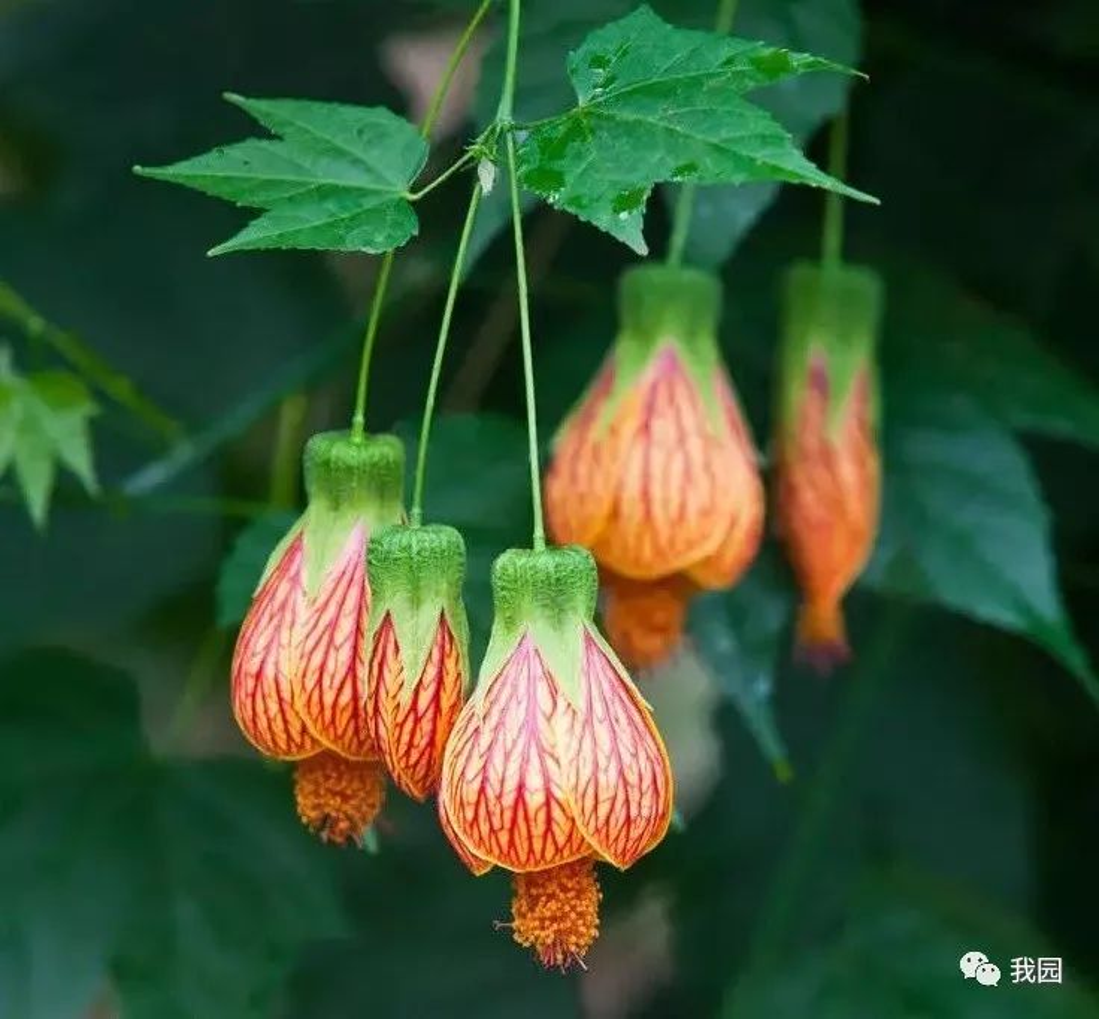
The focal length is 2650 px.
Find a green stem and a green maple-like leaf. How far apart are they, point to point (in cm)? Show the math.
Green stem: pixel (524, 331), depth ~ 26.8 cm
Green maple-like leaf: pixel (663, 121), depth ~ 25.8 cm
Offset in the image plane ~ 2.4 cm
Depth offset = 26.8 - 25.8 = 1.0 cm
Total distance = sqrt(offset in the image plane**2 + depth offset**2) = sqrt(2.4**2 + 1.0**2) = 2.6 cm
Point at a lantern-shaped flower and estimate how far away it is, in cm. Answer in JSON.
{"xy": [553, 754], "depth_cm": 26.4}
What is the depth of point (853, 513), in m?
0.339
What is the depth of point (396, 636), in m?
0.279
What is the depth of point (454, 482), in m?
0.337
